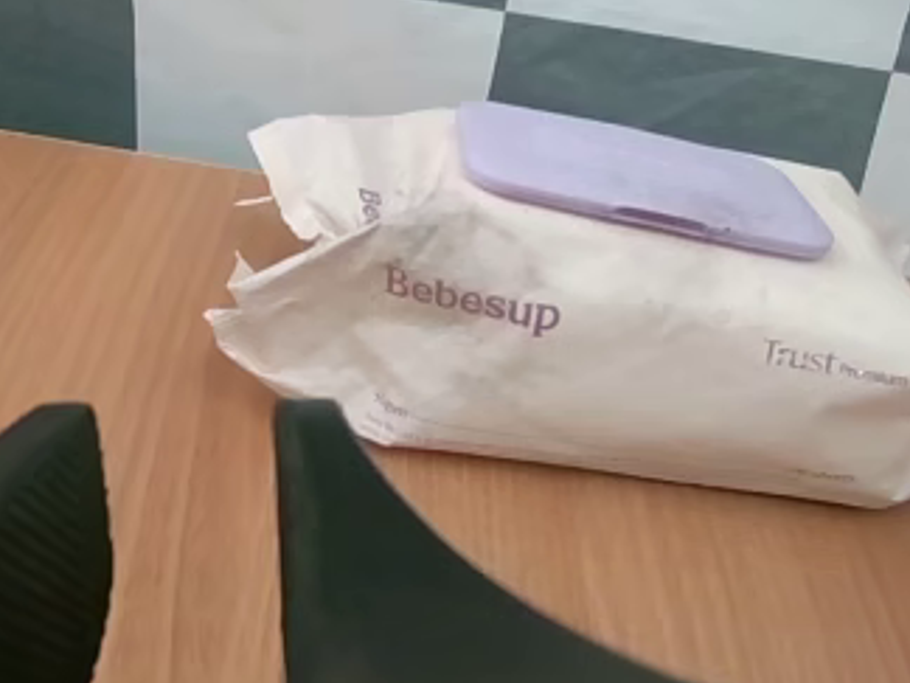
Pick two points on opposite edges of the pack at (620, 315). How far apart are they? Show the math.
Actual size ≈ 10.5 cm
Edge pixels: (601, 470), (644, 133)
Apparent size = √((644 − 601)² + (470 − 133)²) = 340 px
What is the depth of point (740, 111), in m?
0.434
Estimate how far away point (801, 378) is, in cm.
29.2
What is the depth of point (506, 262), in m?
0.298
